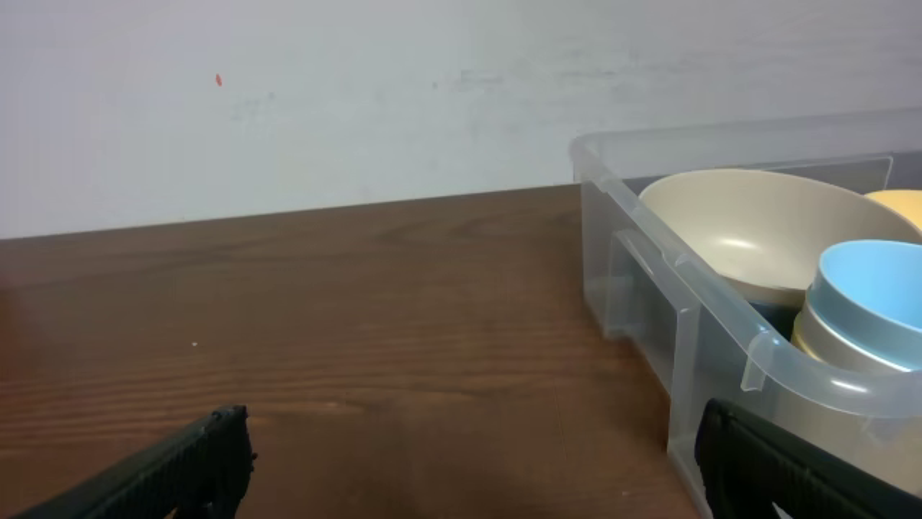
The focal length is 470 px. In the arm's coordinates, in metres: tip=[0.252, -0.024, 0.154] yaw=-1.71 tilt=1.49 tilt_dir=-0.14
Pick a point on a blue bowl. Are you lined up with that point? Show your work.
Blue bowl: pixel (866, 289)
Spot straight below the gripper: below the picture
Offset right in the picture: about 0.185 m
Offset up in the picture: about 0.114 m
Picture right, in the arm's axes = (cos(yaw), sin(yaw)) = (cos(-1.71), sin(-1.71)) = (-0.139, -0.990)
Picture up, in the arm's axes = (-sin(yaw), cos(yaw)) = (0.990, -0.139)
Move = offset right * picture right + offset up * picture up = 0.185 * (-0.139, -0.990) + 0.114 * (0.990, -0.139) = (0.087, -0.199) m
Target = tip + move = (0.252, -0.024) + (0.087, -0.199) = (0.339, -0.223) m
Length of the move = sqrt(0.087^2 + (-0.199)^2) = 0.217 m
Lined up (within 0.02 m)? 0.217 >= 0.02, so no
